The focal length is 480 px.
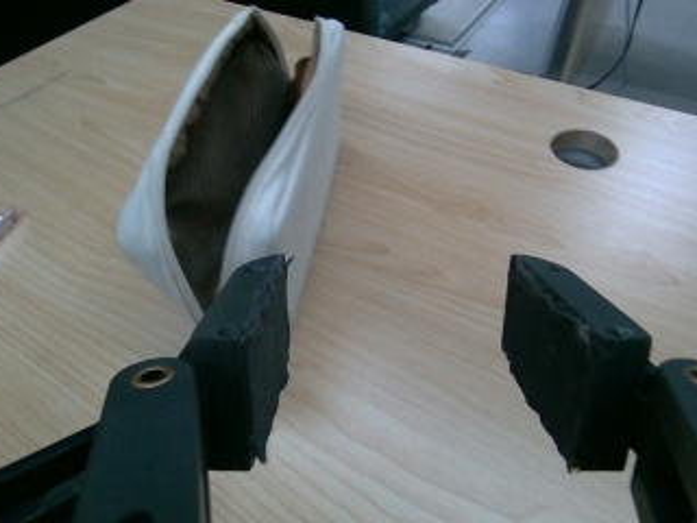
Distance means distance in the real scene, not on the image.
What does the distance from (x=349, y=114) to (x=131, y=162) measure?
0.180m

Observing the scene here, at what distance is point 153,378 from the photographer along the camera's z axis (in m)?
0.068

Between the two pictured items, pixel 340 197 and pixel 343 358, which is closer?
pixel 343 358

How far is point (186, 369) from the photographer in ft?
0.224

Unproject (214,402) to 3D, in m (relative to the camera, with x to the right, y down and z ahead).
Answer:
(-0.020, 0.021, 0.072)

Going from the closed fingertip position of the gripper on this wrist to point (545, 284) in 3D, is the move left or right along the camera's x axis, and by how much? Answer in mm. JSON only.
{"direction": "right", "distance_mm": 24}

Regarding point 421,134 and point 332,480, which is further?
point 421,134

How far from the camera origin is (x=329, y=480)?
220 millimetres

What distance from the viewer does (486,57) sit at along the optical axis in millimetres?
1657

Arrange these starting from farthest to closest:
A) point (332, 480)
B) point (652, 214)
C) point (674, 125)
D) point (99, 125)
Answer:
point (99, 125) → point (674, 125) → point (652, 214) → point (332, 480)

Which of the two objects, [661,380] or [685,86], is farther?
[685,86]

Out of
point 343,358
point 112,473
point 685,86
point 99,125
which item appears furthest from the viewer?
point 685,86

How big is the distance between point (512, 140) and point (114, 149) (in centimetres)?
32.1

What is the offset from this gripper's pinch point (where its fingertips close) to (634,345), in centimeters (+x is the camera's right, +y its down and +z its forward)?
(3.0, 0.6, -4.6)

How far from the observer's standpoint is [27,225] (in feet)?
1.115

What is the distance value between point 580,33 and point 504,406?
1536 mm

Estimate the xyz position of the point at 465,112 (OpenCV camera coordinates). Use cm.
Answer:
(9.8, -12.5, 39.3)

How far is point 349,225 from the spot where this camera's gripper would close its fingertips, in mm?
211

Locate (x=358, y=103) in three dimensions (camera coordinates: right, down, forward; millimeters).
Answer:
(9, -137, 412)

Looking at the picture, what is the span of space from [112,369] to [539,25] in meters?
2.000

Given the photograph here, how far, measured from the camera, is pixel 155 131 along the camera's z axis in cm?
40.2

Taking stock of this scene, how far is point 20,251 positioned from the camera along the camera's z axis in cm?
32.4

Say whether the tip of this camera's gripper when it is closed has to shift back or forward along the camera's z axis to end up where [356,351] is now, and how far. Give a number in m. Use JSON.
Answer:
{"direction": "forward", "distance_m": 0.148}

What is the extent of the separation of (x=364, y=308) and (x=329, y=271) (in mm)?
35

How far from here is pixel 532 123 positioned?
379 millimetres

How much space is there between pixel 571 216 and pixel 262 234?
0.223 meters

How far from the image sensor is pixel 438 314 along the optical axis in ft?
0.891
